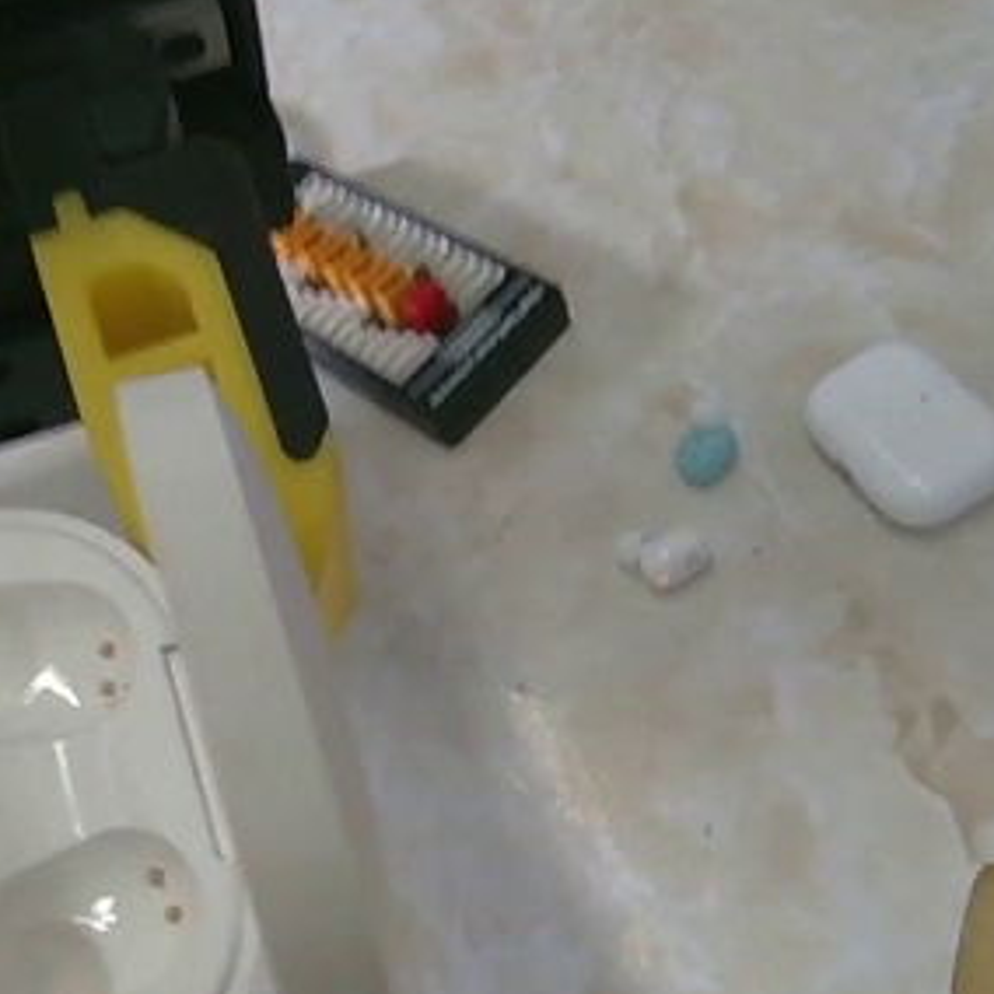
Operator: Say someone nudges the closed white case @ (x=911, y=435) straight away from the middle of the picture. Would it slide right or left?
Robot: right
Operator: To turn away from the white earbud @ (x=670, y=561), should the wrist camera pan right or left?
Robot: left
